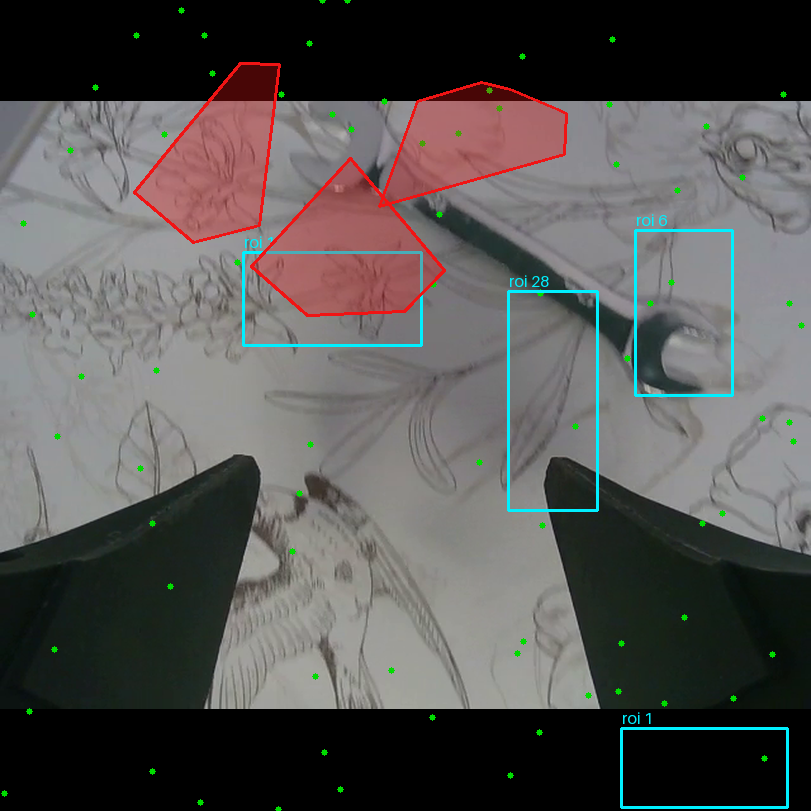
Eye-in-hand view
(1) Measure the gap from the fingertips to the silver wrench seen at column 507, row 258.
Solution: The gap is 9.9 centimetres.
